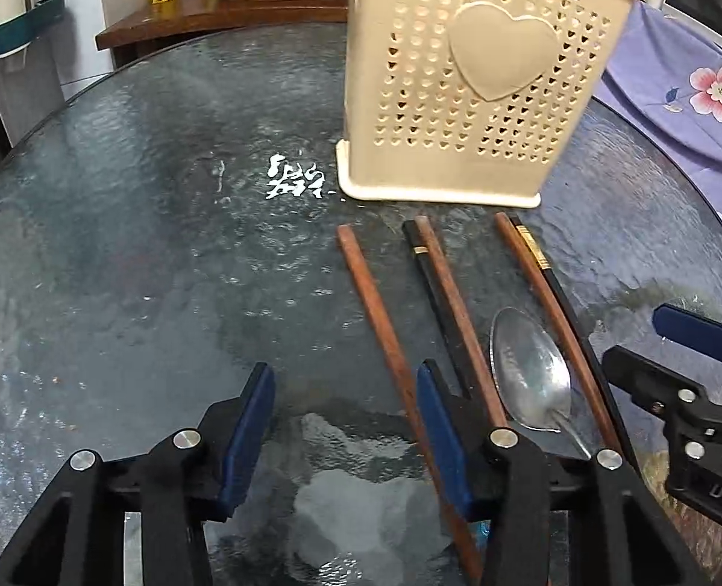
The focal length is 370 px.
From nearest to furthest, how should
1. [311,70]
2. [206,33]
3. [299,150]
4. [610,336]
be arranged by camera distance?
[610,336], [299,150], [311,70], [206,33]

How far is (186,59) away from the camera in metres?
0.336

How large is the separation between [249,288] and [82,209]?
13.7 cm

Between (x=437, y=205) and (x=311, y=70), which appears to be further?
(x=311, y=70)

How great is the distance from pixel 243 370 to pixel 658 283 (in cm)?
26.9

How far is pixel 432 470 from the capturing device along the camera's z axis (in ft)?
0.414

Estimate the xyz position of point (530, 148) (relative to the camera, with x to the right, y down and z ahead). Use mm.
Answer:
(97, -81, 184)

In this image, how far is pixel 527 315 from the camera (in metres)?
0.174

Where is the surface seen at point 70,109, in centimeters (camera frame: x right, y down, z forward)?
(-30.4, -18.8, 26.2)

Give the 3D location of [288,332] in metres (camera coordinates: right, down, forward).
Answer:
(-0.031, 0.017, 0.155)

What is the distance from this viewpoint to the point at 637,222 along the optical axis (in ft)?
0.787

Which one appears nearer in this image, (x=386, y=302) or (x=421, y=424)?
(x=421, y=424)

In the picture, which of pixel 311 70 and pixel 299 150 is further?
pixel 311 70

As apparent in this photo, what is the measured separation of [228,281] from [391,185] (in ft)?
0.341

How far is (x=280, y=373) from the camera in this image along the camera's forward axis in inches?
5.67

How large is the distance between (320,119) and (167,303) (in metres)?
0.183

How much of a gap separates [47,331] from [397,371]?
0.171 m

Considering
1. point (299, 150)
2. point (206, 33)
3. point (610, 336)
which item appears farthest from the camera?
point (206, 33)

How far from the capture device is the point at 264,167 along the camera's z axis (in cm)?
21.9

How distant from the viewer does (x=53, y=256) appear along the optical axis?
6.29 inches

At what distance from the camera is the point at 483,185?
0.679 feet

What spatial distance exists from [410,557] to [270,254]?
14.9cm

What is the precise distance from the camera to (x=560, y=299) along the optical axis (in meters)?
0.174
